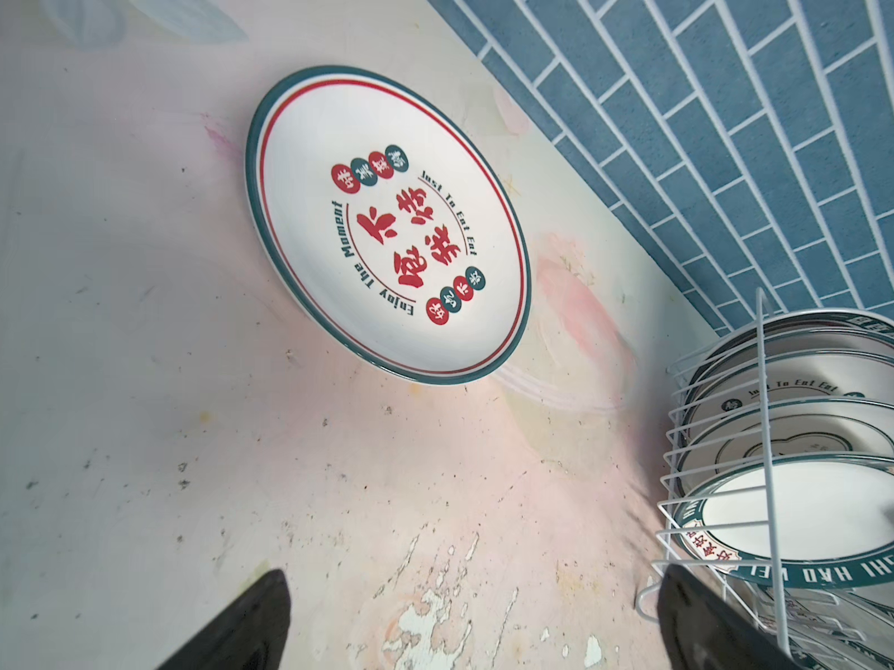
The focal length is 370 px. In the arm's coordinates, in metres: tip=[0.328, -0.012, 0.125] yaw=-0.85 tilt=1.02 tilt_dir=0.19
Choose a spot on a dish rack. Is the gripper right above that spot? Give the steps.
Dish rack: at (670, 503)
Going straight down, the gripper lands at: (308, 554)
Offset right in the image ≈ 0.308 m
Offset up in the image ≈ 0.023 m
Image right, in the arm's axes = (cos(yaw), sin(yaw)) = (cos(-0.85), sin(-0.85)) = (0.660, -0.751)
Image up, in the arm's axes = (-sin(yaw), cos(yaw)) = (0.751, 0.660)
Move = offset right × image right + offset up × image up = 0.308 × (0.660, -0.751) + 0.023 × (0.751, 0.660) = (0.221, -0.216) m
New position = tip + move = (0.328, -0.012) + (0.221, -0.216) = (0.549, -0.228) m
Distance to move = √(0.221² + (-0.216)²) = 0.309 m
Lined up (within 0.02 m)? 0.309 ≥ 0.02, so no
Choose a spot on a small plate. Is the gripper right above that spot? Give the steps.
Small plate: at (812, 424)
Going straight down, the gripper lands at: (308, 554)
Offset right in the image ≈ 0.348 m
Offset up in the image ≈ 0.079 m
Image right, in the arm's axes = (cos(yaw), sin(yaw)) = (cos(-0.85), sin(-0.85)) = (0.660, -0.751)
Image up, in the arm's axes = (-sin(yaw), cos(yaw)) = (0.751, 0.660)
Move = offset right × image right + offset up × image up = 0.348 × (0.660, -0.751) + 0.079 × (0.751, 0.660) = (0.289, -0.209) m
New position = tip + move = (0.328, -0.012) + (0.289, -0.209) = (0.617, -0.221) m
Distance to move = √(0.289² + (-0.209)²) = 0.357 m
Lined up (within 0.02 m)? 0.357 ≥ 0.02, so no
